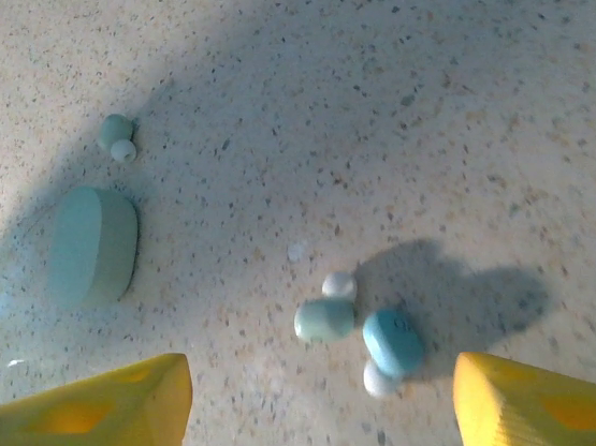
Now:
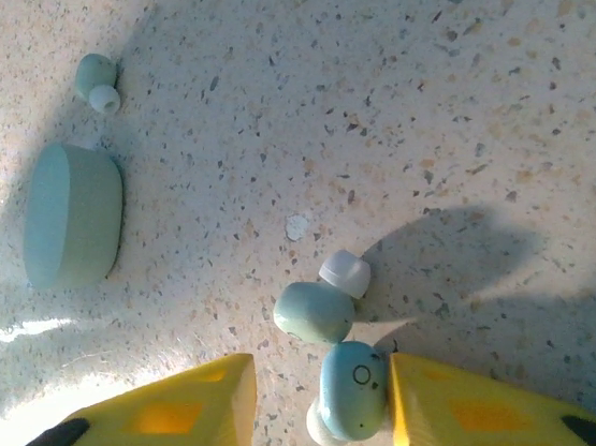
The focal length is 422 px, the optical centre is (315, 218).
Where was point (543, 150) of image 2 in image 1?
[461, 202]
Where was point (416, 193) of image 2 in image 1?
[382, 228]
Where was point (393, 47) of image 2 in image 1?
[365, 130]
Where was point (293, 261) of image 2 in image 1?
[293, 277]
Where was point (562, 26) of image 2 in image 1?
[468, 127]
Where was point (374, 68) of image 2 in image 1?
[352, 143]
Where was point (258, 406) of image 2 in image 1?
[264, 389]
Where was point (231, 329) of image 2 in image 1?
[241, 332]
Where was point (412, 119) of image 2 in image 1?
[379, 178]
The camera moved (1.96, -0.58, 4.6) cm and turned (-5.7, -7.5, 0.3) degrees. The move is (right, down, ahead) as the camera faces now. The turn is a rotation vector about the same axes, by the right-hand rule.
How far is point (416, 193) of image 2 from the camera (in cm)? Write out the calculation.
Match in image 1: (382, 228)
Lens distortion: small
Corrected for the turn = (382, 228) rotated by (5.7, 7.5, -0.3) degrees = (440, 185)
Shift in x = 440 − 416 = 24 px
Pixels from centre = 440 − 315 = 125 px
Depth = (focal length × move right − pixels from centre × move ahead) / shift = (422 × 1.96 − 125 × 4.6) / 24 = (827.12 − 575) / 24 = 252.12 / 24 = 10.5 cm
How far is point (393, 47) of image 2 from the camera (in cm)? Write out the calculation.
Match in image 1: (365, 130)
Lens distortion: small
Corrected for the turn = (365, 130) rotated by (5.7, 7.5, -0.3) degrees = (424, 82)
Shift in y = 82 − 47 = 35 px
Pixels from centre = 82 − 218 = -136 px
Depth = (focal length × move down − pixels from centre × move ahead) / shift = (422 × (-0.58) − (-136) × 4.6) / 35 = (-244.76 − (-625.6)) / 35 = 380.84 / 35 = 10.9 cm
